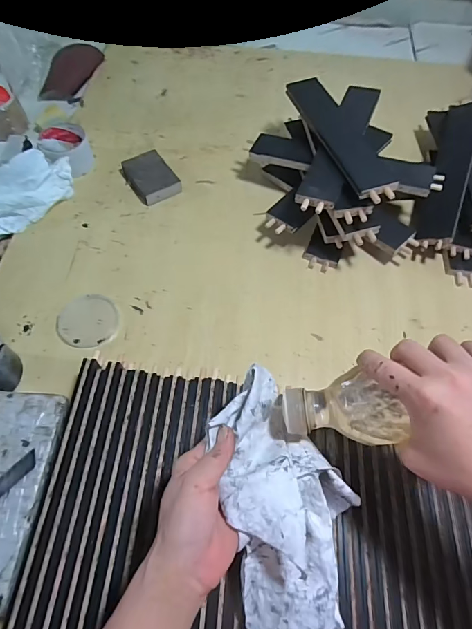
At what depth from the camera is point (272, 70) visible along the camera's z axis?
0.875 meters

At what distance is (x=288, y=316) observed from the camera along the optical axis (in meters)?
0.584

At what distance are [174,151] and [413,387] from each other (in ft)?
2.122

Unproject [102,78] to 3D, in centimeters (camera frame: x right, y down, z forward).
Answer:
(-29.7, -52.7, 87.1)

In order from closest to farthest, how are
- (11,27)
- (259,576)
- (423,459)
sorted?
(423,459) → (259,576) → (11,27)

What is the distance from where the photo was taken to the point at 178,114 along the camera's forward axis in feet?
2.669

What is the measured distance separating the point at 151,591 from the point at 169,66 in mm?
980

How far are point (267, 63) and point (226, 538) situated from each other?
3.121 feet

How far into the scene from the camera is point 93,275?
2.017 feet

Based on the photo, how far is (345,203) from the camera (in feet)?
1.774

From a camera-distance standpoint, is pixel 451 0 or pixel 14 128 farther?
pixel 451 0

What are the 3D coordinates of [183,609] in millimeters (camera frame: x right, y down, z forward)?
(-38, 213, 282)

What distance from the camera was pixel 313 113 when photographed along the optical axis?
0.624 metres

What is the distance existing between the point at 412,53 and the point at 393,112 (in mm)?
294

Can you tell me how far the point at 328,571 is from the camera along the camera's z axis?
341 mm

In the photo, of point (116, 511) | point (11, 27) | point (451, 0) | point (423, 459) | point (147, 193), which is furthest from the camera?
point (451, 0)

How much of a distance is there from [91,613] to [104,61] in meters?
1.024

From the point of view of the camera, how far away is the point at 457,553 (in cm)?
38.6

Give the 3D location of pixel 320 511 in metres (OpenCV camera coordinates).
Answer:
(0.075, 0.176, 0.348)

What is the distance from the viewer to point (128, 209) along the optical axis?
2.221ft

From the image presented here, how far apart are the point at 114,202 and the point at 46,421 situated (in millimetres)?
406

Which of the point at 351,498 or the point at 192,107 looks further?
the point at 192,107

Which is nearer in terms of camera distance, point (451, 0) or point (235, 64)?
point (235, 64)
